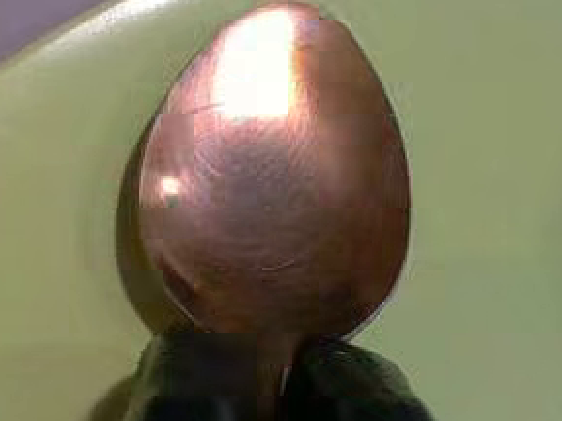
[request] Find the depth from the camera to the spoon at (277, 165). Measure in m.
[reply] 0.111
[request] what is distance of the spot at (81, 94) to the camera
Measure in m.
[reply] 0.118
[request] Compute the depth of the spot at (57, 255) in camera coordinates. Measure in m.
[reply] 0.109
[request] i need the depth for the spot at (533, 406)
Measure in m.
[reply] 0.116
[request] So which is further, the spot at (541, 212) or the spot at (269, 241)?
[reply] spot at (541, 212)
